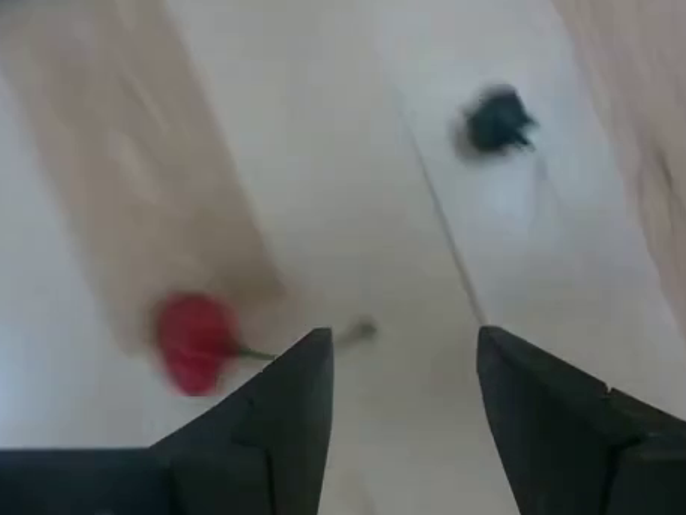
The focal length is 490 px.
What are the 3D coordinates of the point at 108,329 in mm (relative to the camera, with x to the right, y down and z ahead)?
(-60, 18, 126)

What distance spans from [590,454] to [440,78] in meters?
0.09

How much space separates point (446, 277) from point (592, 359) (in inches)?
1.63

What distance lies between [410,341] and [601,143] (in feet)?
0.22

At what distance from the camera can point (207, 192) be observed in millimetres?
123

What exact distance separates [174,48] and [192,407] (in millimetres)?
91

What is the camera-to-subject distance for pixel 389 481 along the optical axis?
122 millimetres

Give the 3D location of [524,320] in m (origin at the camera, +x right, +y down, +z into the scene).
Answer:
(0.045, 0.016, 0.118)

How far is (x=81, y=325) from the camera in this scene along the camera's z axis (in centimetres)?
12.7

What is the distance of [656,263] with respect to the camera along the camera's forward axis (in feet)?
0.38

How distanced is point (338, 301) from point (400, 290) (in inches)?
0.61

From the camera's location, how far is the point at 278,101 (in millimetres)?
121

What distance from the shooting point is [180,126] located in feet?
0.40

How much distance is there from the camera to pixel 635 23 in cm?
11.4

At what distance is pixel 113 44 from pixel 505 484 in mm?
148

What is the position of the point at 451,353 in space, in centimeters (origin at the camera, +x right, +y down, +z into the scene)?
(2.7, 2.4, 12.0)

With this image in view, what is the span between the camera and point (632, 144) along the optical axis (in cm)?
11.5

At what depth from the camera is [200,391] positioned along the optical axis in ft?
0.39
